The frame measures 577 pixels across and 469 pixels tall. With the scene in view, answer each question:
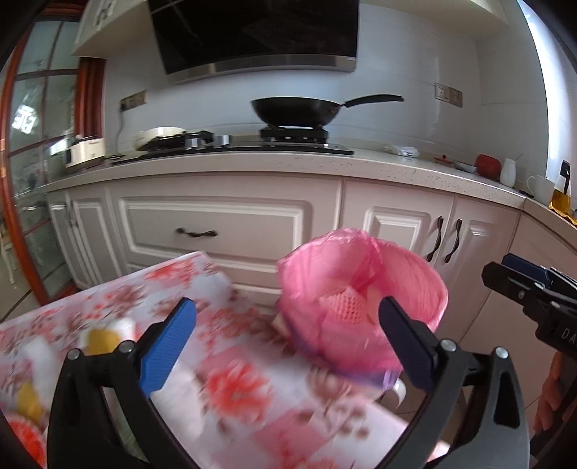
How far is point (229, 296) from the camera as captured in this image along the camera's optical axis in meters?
0.34

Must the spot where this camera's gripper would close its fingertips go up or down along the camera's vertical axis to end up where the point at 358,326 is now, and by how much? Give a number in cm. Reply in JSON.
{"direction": "down", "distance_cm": 4.9}

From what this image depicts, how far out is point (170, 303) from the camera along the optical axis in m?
0.32

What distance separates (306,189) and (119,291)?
44.2 centimetres

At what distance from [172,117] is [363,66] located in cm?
100.9

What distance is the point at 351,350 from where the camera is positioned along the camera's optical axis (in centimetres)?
19.8

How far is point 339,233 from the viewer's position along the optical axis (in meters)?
0.39

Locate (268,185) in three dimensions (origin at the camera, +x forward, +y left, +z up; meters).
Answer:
(0.490, 0.043, 0.115)

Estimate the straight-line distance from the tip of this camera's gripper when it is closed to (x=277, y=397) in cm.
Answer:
15.2

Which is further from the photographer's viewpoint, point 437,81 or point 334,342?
point 437,81

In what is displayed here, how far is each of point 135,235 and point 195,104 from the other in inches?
29.20

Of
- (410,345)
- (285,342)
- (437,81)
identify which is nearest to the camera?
(410,345)

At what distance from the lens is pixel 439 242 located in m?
0.47

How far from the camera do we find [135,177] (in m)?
0.53

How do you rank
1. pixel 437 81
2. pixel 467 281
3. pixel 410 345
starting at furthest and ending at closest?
1. pixel 437 81
2. pixel 467 281
3. pixel 410 345

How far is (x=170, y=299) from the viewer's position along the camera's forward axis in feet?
1.06

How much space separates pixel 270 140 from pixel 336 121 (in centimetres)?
43.5

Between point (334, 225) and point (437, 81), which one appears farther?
point (437, 81)

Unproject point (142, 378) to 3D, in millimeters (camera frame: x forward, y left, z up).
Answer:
(55, 52, -51)

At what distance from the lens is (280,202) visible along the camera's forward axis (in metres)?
0.51

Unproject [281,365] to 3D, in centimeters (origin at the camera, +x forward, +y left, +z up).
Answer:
(23.4, 0.7, -15.2)

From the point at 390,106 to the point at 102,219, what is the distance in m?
1.31

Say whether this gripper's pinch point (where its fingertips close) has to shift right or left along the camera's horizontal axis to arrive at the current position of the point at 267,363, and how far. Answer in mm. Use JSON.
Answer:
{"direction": "left", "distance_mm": 23}

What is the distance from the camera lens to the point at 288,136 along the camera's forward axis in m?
0.64

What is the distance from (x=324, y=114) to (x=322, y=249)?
1.494 ft

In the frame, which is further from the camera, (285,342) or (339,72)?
(339,72)

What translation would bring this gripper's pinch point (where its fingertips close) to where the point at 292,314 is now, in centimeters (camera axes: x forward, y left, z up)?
(12.7, -0.7, -5.8)
